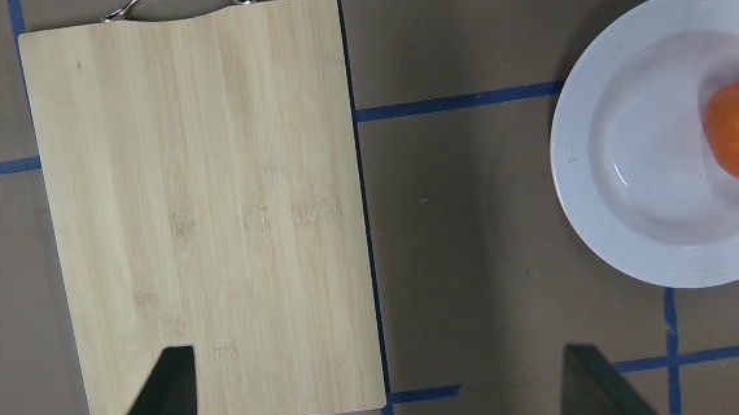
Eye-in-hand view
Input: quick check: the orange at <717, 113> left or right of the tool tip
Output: I'd say right.
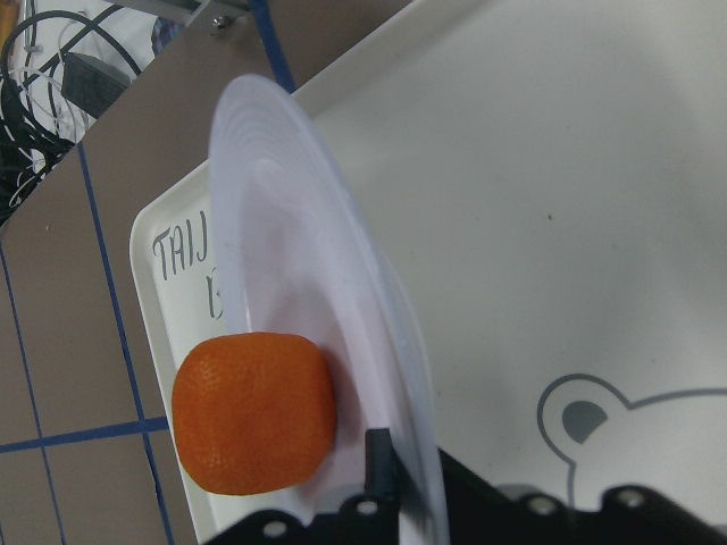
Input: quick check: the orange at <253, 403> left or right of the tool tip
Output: I'd say left.
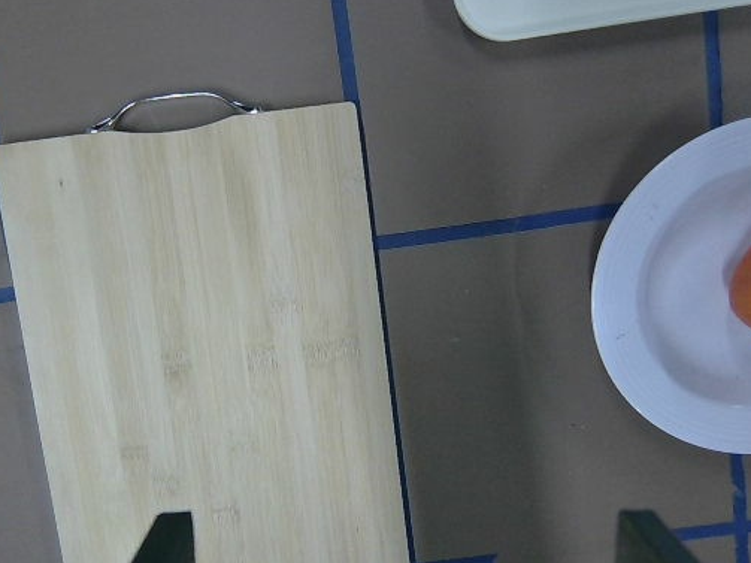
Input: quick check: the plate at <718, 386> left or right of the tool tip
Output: I'd say right.
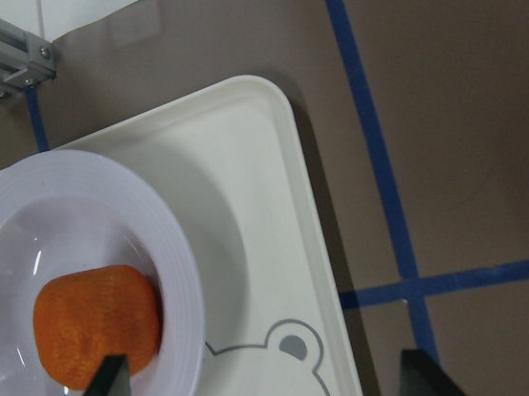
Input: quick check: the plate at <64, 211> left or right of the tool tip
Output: I'd say left.
